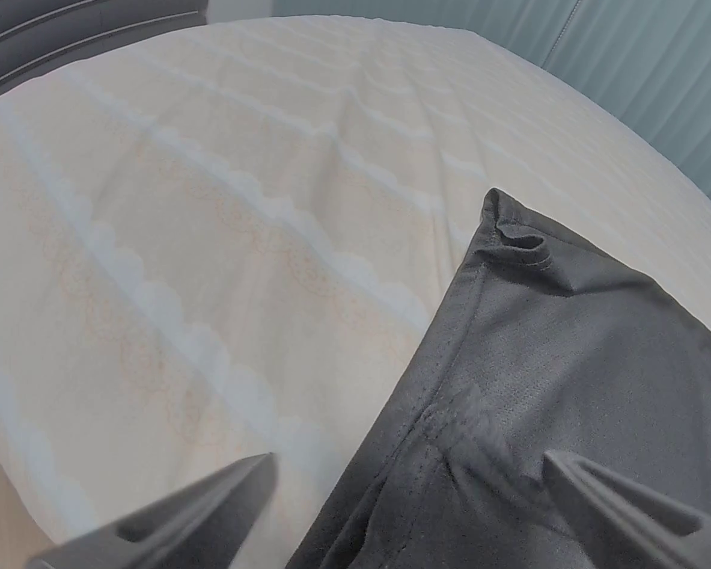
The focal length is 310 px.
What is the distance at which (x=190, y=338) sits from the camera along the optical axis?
0.382ft

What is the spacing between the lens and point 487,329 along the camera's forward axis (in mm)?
136

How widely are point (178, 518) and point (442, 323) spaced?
0.119 metres

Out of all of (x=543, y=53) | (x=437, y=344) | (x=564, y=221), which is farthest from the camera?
(x=543, y=53)

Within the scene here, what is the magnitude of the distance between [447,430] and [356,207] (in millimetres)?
128

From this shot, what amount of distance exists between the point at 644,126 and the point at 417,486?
5.422ft

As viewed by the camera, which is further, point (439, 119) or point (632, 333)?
point (439, 119)

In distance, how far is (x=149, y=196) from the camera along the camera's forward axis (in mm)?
155

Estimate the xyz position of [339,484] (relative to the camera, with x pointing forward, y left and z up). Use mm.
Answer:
(92, 7, -66)

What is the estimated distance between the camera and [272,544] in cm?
8.1

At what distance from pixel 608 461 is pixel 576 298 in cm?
9.9

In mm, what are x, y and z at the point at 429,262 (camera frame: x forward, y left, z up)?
(164, -39, 12)

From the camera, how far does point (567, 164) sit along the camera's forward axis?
0.313m

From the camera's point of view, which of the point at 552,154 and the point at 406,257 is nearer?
the point at 406,257

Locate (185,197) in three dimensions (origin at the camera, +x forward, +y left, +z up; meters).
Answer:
(0.159, 0.092, 0.047)

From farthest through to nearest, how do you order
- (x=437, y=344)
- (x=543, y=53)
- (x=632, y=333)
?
(x=543, y=53)
(x=632, y=333)
(x=437, y=344)

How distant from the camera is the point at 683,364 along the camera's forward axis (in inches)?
5.96

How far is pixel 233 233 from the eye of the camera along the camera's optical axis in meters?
0.151

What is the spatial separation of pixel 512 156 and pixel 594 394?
24.5 cm

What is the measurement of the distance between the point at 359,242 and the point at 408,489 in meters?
0.116

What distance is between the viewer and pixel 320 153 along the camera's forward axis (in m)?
0.203

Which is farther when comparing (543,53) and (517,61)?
(543,53)

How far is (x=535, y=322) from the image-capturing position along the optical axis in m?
0.144
